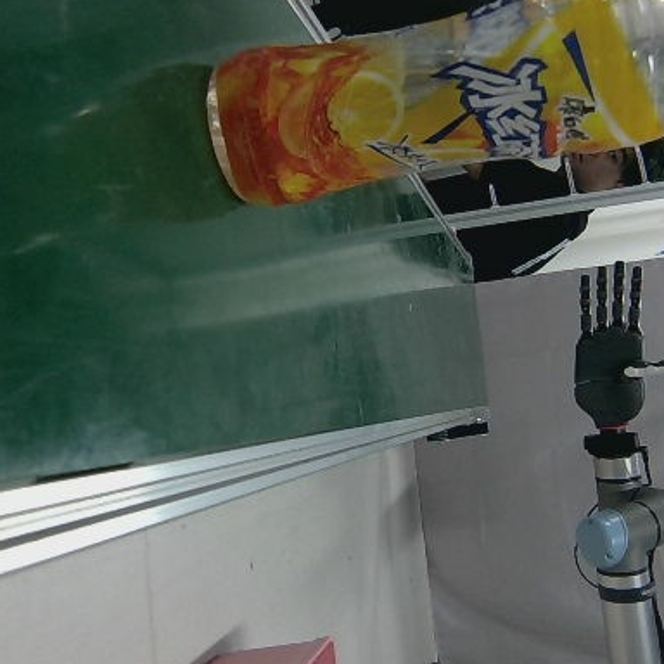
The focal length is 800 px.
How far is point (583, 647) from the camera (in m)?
1.66
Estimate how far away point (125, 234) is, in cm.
23.9
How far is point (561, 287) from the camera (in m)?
1.72
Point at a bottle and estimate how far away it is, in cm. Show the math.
Pixel: (593, 64)
Edge pixels: (484, 7), (513, 157)
Apparent span = sqrt((513 - 484)**2 + (157 - 7)**2) = 153 px
Physical span ~ 5.8 cm
Distance = focal length * physical span / apparent span = 800 * 5.8 / 153 = 30.3 cm
